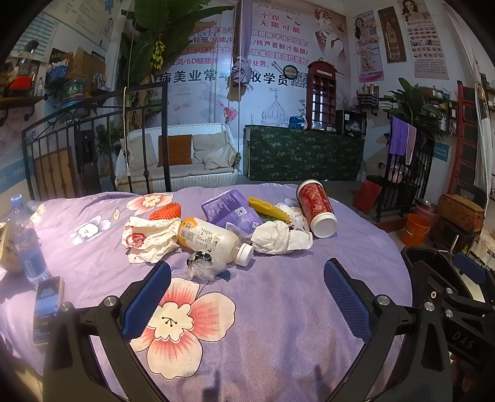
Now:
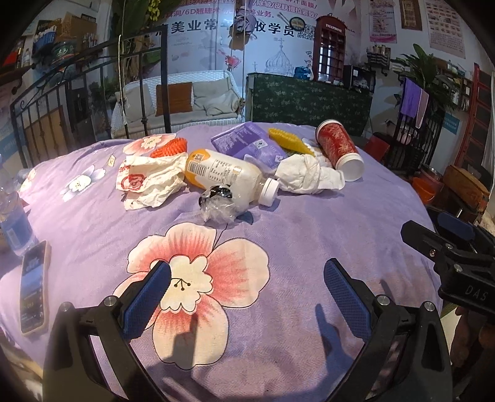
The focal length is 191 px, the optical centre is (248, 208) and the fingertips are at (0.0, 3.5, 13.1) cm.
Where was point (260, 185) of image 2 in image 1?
[237, 249]
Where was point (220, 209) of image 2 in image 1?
[202, 270]
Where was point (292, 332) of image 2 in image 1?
[246, 360]
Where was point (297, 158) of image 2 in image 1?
[270, 224]
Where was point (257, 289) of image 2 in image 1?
[225, 329]
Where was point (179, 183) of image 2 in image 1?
[173, 245]
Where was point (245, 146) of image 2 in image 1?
[228, 213]
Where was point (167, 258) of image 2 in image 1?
[161, 303]
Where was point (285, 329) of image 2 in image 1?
[241, 358]
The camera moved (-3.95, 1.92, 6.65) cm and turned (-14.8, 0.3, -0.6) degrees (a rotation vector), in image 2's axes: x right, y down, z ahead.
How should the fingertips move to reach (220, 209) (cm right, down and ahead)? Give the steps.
Same point in image 1: (202, 270)
Lens distortion: too large to triangulate
Depth by eye ~ 22.4 cm
Right of the camera = (x - centre x) * depth / focal length = (220 - 248) * 22.4 / 191 = -3.3 cm
Down from the camera = (y - centre y) * depth / focal length = (209 - 208) * 22.4 / 191 = 0.1 cm
From the fingertips = (right, down, depth) - fingertips = (-3.3, 0.1, 22.4) - (0.0, 3.5, 13.1) = (-3.3, -3.4, 9.3) cm
Would the fingertips close on that exact spot? no
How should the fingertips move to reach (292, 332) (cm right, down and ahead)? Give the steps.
Same point in image 1: (246, 360)
Lens distortion: too large to triangulate
Depth by eye ~ 13.2 cm
Right of the camera ~ 3.7 cm
Down from the camera ~ 10.4 cm
From the fingertips = (right, down, depth) - fingertips = (3.7, 10.4, 13.2) - (0.0, 3.5, 13.1) = (3.7, 6.9, 0.1) cm
Would the fingertips close on that exact spot? no
